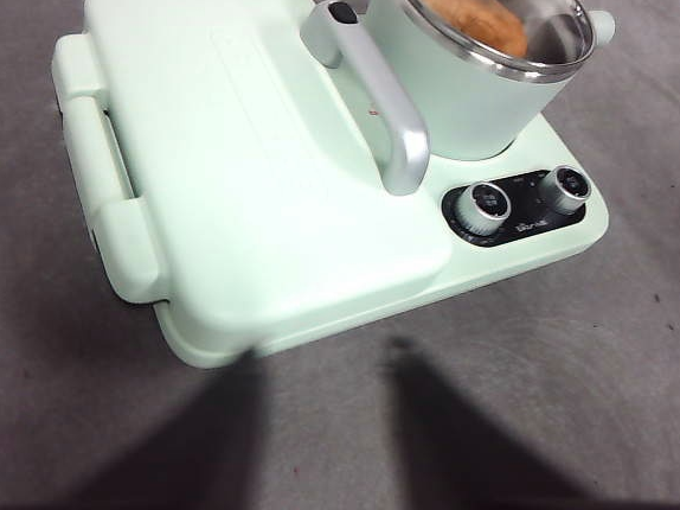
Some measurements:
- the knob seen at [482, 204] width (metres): 0.037
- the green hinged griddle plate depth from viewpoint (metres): 0.284
